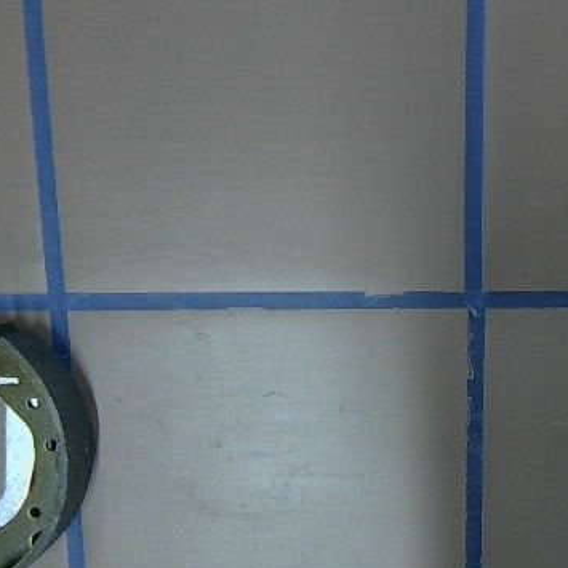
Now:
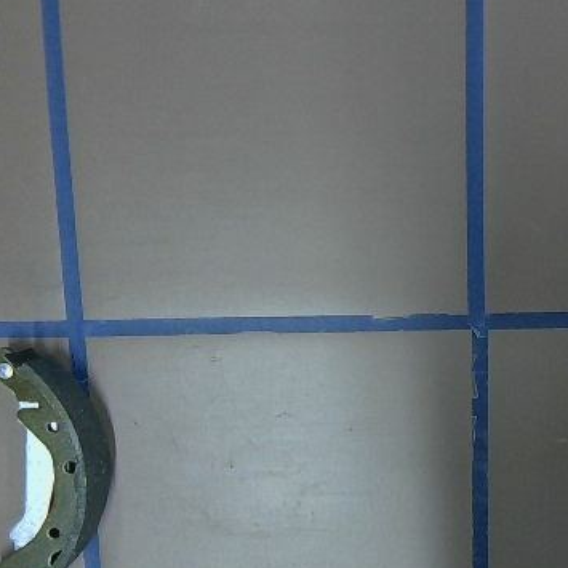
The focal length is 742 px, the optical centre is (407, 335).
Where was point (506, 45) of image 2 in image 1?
[509, 10]
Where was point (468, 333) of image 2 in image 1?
[464, 312]
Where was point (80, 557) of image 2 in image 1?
[62, 538]
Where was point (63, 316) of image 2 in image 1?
[43, 288]
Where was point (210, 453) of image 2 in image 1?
[196, 432]
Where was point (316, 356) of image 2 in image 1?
[306, 333]
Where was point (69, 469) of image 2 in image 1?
[50, 447]
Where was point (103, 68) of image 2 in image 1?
[85, 27]
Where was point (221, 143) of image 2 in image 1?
[209, 109]
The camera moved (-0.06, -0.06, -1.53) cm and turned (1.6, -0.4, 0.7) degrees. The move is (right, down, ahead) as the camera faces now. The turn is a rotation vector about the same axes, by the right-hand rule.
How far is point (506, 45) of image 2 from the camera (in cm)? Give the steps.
Same point in image 1: (509, 10)
Lens distortion: small
Without the rotation = (509, 10) rotated by (-1.6, 0.4, -0.7) degrees = (509, 33)
Shift in y = 33 - 45 = -12 px
Pixels from centre = 33 - 335 = -302 px
Depth = (focal length * move down - pixels from centre * move ahead) / shift = (742 * (-0.06) - (-302) * (-1.53)) / (-12) = (-44.52 - 462.06) / (-12) = -506.58 / (-12) = 42.2 cm
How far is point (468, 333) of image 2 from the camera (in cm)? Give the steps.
Same point in image 1: (464, 312)
Lens distortion: small
Without the rotation = (464, 312) rotated by (-1.6, 0.4, -0.7) degrees = (469, 332)
Shift in x = 469 - 468 = 1 px, too small to triangulate
Depth by eye ≈ 44.3 cm
